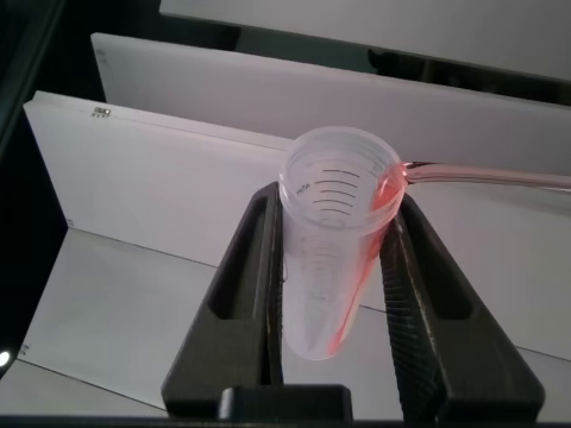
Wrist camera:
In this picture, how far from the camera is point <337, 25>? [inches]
52.4 inches

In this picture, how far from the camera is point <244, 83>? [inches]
40.6 inches

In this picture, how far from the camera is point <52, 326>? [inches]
43.9 inches

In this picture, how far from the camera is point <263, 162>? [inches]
33.5 inches

